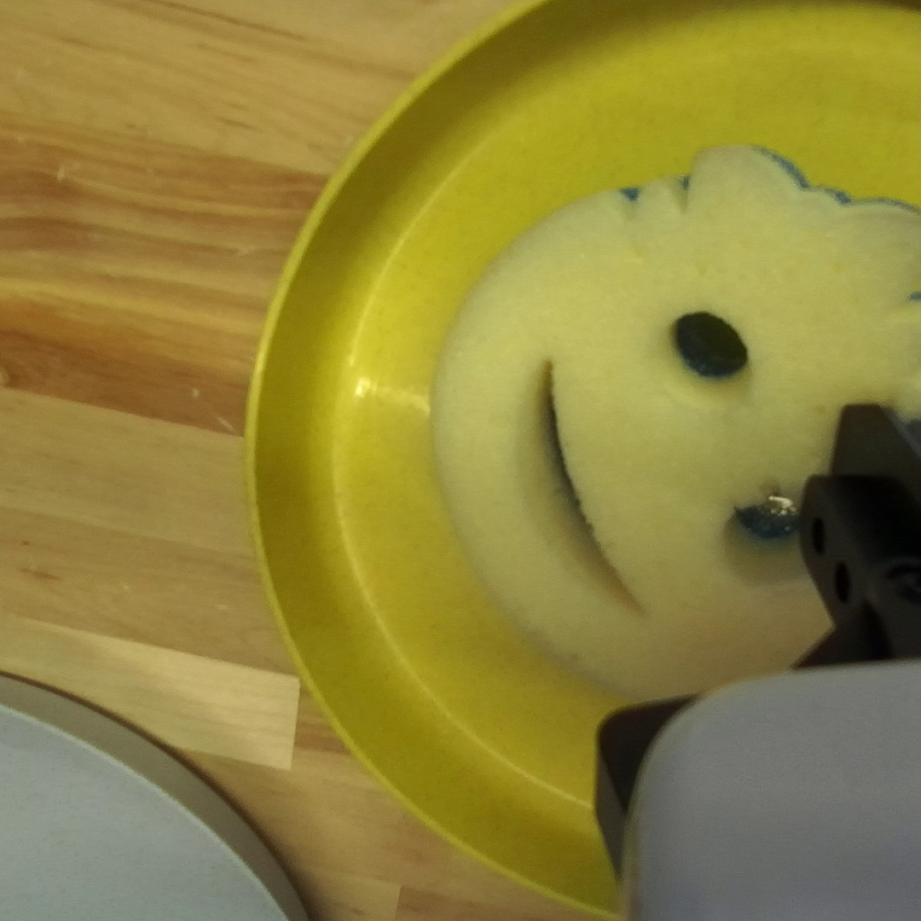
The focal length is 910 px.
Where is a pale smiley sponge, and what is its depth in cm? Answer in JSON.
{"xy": [703, 308], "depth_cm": 15.8}
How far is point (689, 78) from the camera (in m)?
0.194
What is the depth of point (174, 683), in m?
0.267
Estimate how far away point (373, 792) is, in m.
0.274
